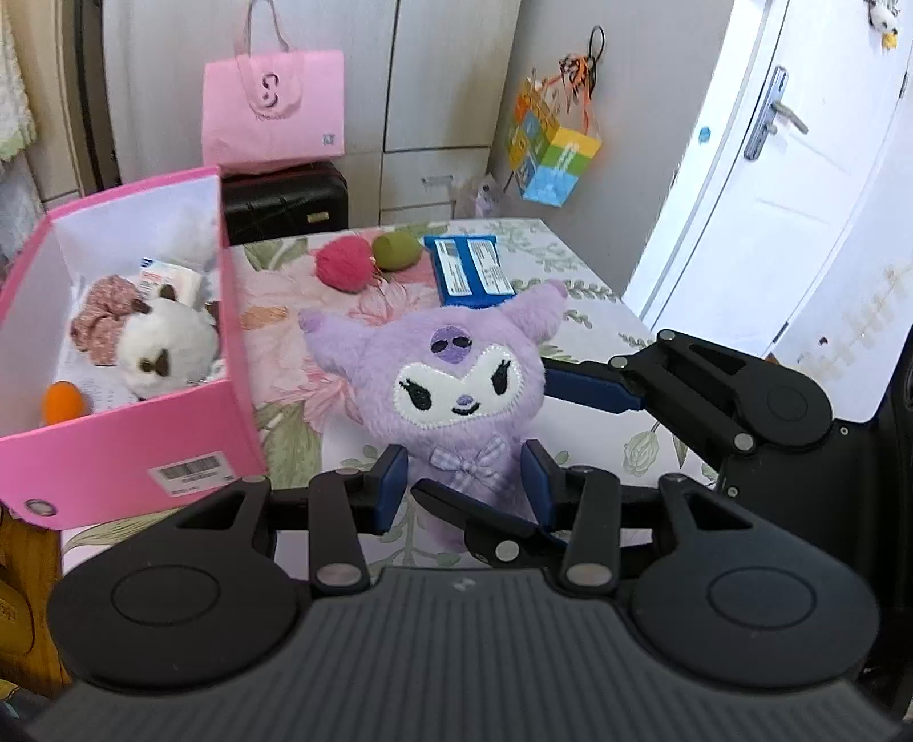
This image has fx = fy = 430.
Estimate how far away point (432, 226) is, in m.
0.51
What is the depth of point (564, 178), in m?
0.84
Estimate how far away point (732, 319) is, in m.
1.06
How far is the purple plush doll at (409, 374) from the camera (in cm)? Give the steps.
Actual span ≈ 9.6 cm
Endpoints: (314, 357), (543, 398)
Span in the image = √((543 - 314)² + (398 - 357)²) = 233 px
Distance from the camera = focal length × actual span / span in the image = 430 × 9.6 / 233 = 17.7 cm
